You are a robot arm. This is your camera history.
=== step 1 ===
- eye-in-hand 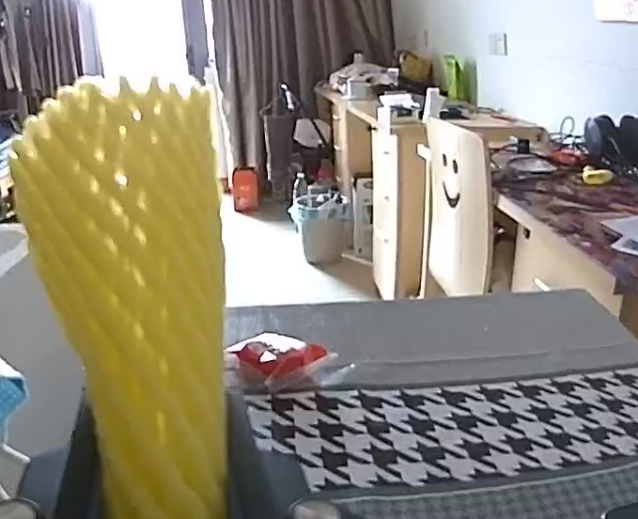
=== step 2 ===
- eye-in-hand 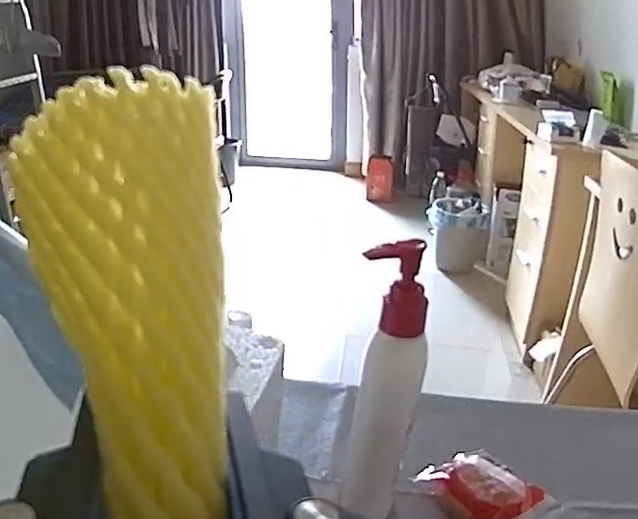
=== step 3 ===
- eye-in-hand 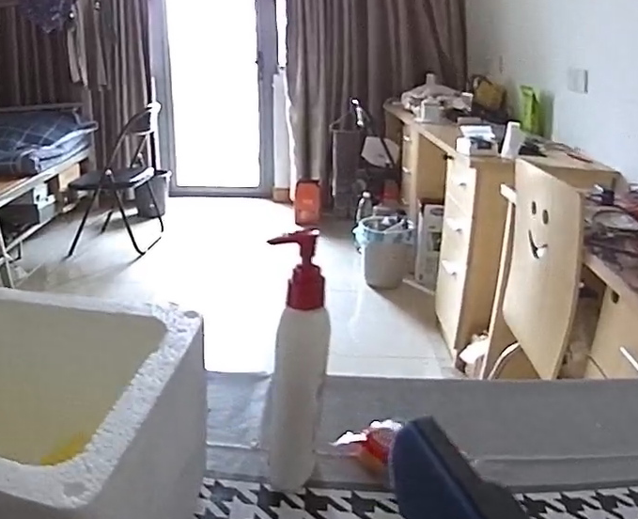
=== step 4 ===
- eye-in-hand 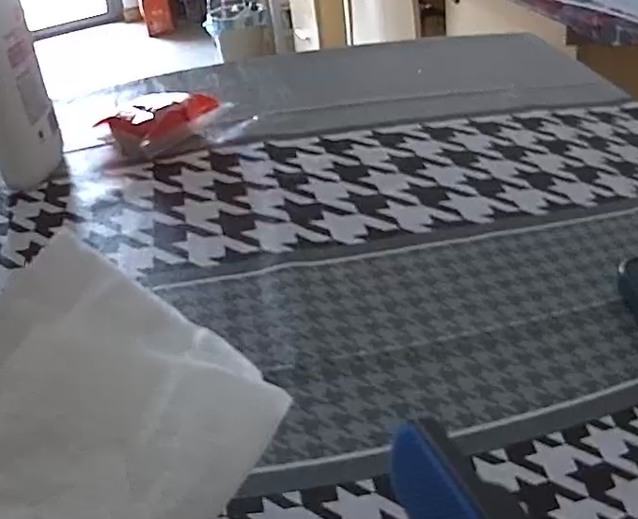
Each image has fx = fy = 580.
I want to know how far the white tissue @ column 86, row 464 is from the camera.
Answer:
138 millimeters
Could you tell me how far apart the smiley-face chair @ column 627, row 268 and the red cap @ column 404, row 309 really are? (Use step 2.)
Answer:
949 millimeters
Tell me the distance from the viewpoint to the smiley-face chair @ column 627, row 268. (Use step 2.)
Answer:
1061 millimeters
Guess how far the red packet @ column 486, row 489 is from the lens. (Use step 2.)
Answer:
377 millimeters
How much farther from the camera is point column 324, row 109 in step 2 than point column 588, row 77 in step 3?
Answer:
1862 millimeters
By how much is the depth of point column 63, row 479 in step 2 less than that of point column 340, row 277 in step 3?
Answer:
2751 millimeters
